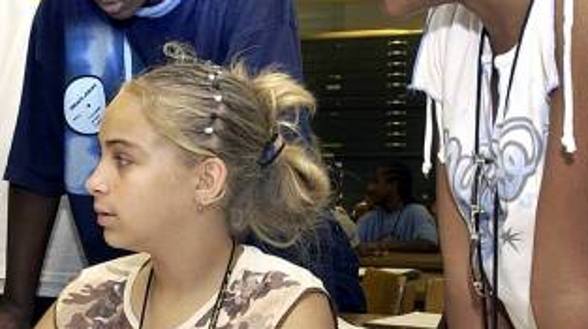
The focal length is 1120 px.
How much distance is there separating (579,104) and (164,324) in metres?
0.74

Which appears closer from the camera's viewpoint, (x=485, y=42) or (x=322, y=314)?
(x=485, y=42)

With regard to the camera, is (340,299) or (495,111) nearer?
(495,111)

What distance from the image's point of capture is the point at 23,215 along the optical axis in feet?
5.85

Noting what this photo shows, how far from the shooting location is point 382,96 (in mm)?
9078

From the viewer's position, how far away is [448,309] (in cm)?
114

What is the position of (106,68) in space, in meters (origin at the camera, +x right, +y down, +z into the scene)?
(-0.28, -0.14, 1.66)

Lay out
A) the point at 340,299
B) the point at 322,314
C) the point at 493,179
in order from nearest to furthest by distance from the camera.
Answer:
1. the point at 493,179
2. the point at 322,314
3. the point at 340,299

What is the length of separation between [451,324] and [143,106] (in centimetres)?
53

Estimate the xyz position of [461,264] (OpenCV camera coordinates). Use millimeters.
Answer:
(164, 98, 1117)

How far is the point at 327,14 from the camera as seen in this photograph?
9.45 m

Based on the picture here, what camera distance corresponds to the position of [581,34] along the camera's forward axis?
0.84m

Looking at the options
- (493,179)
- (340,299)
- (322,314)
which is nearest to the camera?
(493,179)

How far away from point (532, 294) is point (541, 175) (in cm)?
10

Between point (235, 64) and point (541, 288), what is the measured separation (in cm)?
77

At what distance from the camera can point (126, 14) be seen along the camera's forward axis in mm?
1573

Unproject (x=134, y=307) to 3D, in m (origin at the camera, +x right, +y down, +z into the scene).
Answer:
(-0.21, 0.19, 1.45)

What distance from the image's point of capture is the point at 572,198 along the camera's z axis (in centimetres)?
83

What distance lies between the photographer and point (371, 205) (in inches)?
283

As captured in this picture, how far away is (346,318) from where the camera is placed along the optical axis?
2689mm

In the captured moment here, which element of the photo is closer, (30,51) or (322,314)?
(322,314)

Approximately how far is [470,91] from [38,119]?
0.90 m

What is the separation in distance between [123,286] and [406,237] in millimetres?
5158
